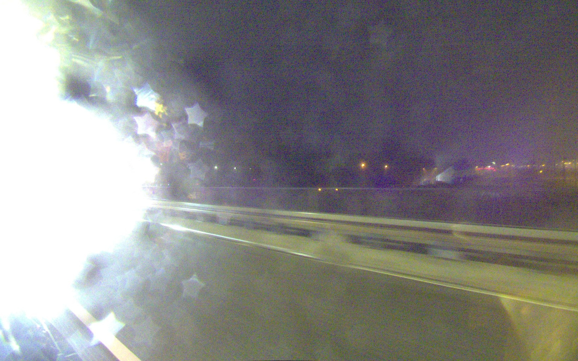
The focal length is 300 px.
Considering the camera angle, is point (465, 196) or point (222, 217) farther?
point (222, 217)

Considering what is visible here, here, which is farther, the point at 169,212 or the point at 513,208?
the point at 169,212

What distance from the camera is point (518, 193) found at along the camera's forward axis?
658cm

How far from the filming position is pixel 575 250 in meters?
3.90

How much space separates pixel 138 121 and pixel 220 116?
81 centimetres

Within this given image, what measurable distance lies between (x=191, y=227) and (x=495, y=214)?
8491 mm

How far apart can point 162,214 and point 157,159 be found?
228ft

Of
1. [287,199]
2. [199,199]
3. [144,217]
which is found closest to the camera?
[287,199]

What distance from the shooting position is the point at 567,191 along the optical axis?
6.12 meters

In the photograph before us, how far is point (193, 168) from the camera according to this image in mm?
79174

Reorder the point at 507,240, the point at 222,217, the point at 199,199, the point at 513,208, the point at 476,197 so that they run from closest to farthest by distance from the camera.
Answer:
1. the point at 507,240
2. the point at 513,208
3. the point at 476,197
4. the point at 222,217
5. the point at 199,199

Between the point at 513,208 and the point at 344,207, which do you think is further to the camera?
the point at 344,207

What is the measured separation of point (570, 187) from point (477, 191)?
5.33 ft

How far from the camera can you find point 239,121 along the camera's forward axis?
2444 mm

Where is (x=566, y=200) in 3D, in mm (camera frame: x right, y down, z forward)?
(5691, 414, 6064)

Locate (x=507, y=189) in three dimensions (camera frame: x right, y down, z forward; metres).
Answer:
(5.01, 0.23, 6.75)

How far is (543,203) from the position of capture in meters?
6.37

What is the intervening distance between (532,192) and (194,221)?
31.9 feet

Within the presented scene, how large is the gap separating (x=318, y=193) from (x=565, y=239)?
6.74 meters

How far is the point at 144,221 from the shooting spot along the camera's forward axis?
12282 millimetres

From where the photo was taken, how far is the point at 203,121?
259 centimetres

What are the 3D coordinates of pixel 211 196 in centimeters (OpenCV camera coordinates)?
(-375, 86, 1539)

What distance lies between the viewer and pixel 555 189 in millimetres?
6211
